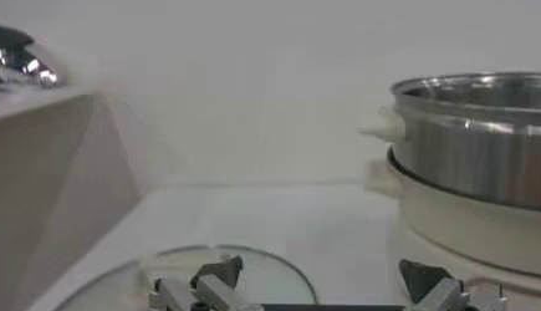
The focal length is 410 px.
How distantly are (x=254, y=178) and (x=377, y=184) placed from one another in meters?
0.407

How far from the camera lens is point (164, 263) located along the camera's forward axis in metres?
0.522

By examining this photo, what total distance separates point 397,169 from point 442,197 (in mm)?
64

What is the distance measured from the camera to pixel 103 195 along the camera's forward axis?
0.830 metres

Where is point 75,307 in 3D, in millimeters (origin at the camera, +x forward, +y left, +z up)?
(478, 220, -173)

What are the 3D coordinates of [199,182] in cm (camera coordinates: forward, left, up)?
(80.4, 13.4, -5.2)

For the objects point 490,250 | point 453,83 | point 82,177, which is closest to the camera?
point 490,250

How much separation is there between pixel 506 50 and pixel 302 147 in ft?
1.318

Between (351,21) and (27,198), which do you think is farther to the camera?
(27,198)

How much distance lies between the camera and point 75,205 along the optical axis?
2.758 ft

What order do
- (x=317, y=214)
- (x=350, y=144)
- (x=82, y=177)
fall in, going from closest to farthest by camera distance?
1. (x=317, y=214)
2. (x=350, y=144)
3. (x=82, y=177)

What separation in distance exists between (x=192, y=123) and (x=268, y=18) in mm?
234

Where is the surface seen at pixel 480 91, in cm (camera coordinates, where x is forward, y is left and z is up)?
(49.4, -26.5, 8.1)

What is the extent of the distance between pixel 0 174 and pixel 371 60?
73.6cm

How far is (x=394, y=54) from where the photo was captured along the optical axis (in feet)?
2.320

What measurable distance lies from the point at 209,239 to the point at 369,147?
34.3cm

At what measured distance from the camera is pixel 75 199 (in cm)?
83.7

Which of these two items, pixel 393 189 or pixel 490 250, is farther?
pixel 393 189

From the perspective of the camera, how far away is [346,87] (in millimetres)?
730

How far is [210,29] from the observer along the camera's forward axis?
72.3cm

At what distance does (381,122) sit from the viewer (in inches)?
15.13

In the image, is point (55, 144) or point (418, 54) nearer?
point (418, 54)

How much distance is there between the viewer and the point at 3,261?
0.887 meters
